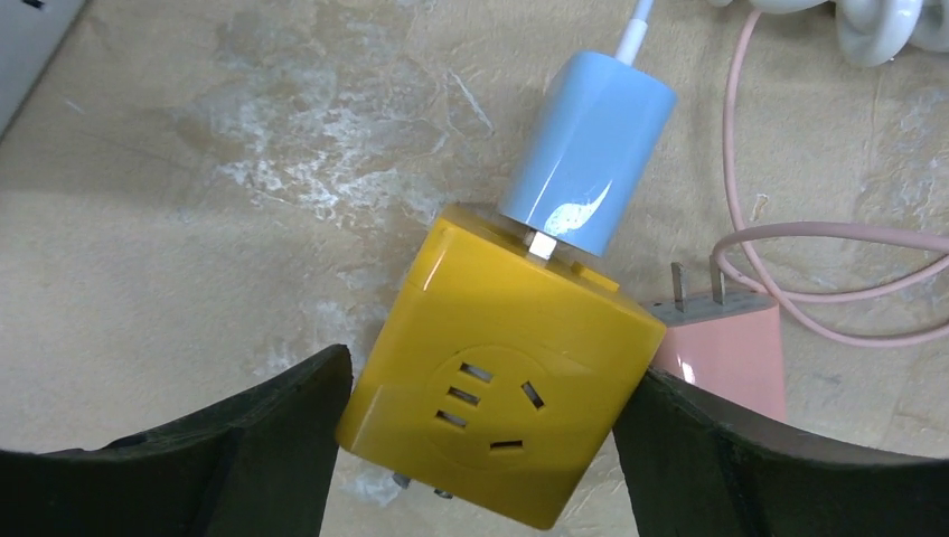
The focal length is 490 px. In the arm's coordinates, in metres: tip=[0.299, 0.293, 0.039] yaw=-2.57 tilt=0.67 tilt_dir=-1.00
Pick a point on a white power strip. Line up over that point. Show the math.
White power strip: pixel (34, 33)
Where the gripper would land: (477, 360)
Offset right in the image ~ -0.125 m
Offset up in the image ~ 0.094 m
Image right, in the arm's axes = (cos(yaw), sin(yaw)) = (cos(-2.57), sin(-2.57)) = (-0.841, -0.541)
Image up, in the arm's axes = (-sin(yaw), cos(yaw)) = (0.541, -0.841)
Move = offset right * image right + offset up * image up = -0.125 * (-0.841, -0.541) + 0.094 * (0.541, -0.841) = (0.156, -0.011) m
Target = tip + move = (0.299, 0.293) + (0.156, -0.011) = (0.455, 0.282) m
Length of the move = sqrt(0.156**2 + (-0.011)**2) = 0.156 m
Lined up before moving (within 0.02 m)? 0.156 >= 0.02, so no
